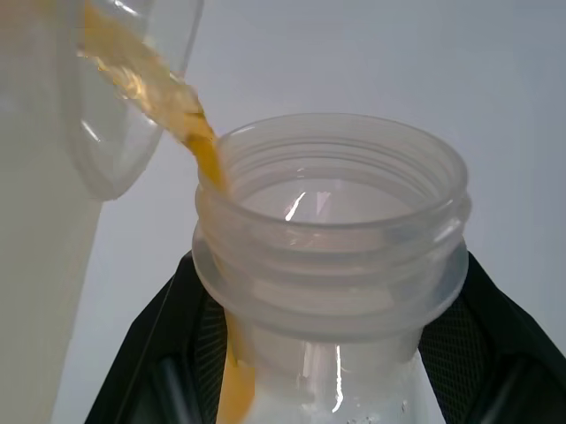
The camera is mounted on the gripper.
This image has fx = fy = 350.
(1) What distance is the spot at [455, 306] from the camera at?
Solution: I'd estimate 6.9cm.
(2) Is the gap between the camera and the spot at [469, 321] smaller than 10cm? Answer yes or no.
Solution: yes
(3) How far is the spot at [185, 291] to the spot at [469, 321]?
Solution: They're about 5.5cm apart.
(4) The spot at [189, 277] from the spot at [462, 304], distance?
Solution: Close to 5.4cm.
(5) The spot at [185, 291]: more than 3cm from the lens or not? Answer yes or no.
Solution: yes
